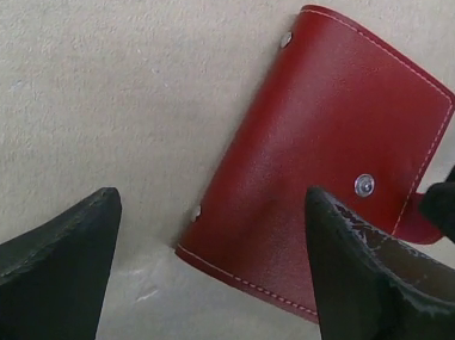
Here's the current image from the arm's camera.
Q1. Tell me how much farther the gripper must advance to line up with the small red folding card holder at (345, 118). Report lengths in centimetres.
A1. 3.4

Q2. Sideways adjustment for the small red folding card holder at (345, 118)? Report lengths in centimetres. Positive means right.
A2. +4.9

